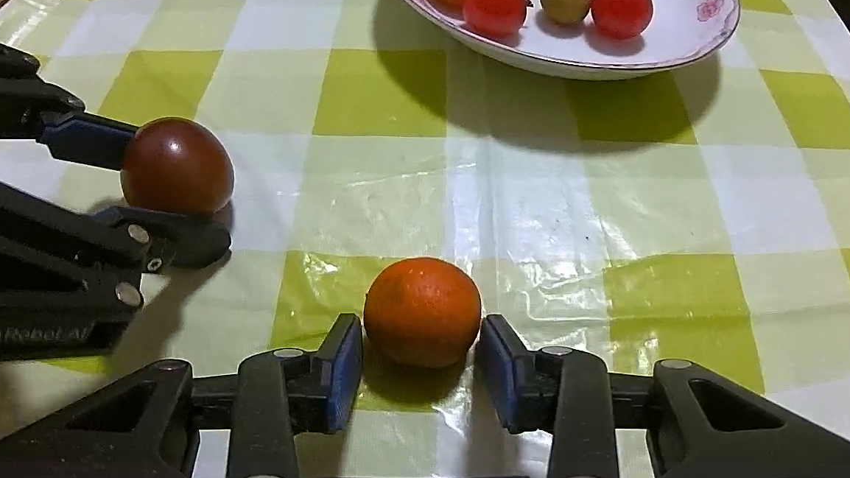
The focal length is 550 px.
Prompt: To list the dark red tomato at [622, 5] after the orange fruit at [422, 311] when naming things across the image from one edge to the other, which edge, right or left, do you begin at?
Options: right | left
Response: left

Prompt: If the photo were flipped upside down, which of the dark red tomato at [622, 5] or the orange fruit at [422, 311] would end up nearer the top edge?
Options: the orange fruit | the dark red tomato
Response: the orange fruit

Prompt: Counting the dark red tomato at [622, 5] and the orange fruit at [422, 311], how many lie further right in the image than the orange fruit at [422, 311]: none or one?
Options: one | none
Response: one

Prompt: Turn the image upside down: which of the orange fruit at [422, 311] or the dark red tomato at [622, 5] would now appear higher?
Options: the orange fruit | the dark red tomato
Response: the orange fruit

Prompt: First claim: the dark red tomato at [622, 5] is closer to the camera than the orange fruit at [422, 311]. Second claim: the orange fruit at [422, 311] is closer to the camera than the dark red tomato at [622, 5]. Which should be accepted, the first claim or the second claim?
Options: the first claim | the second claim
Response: the second claim

